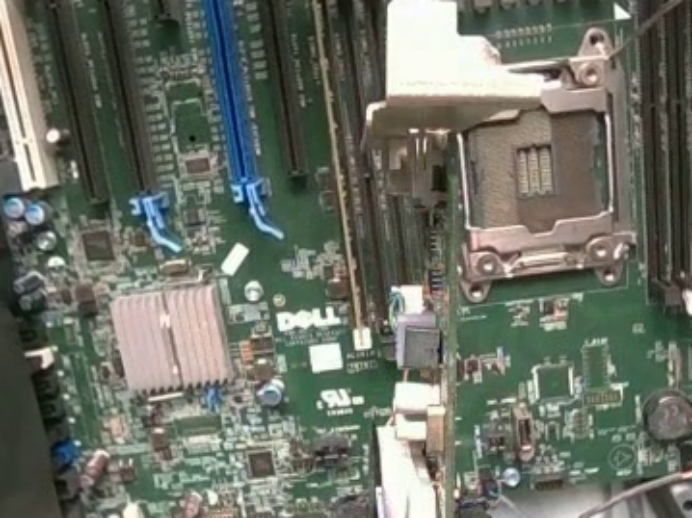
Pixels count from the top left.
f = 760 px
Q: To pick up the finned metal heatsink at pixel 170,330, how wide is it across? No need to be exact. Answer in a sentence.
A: The physical width of the finned metal heatsink at pixel 170,330 comes out to 2 in.
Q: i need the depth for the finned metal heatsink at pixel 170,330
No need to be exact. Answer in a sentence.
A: The camera sees the finned metal heatsink at pixel 170,330 at a depth of 12 in.
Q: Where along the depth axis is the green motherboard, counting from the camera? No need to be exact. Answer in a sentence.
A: The distance from the camera to the green motherboard is 12 in.
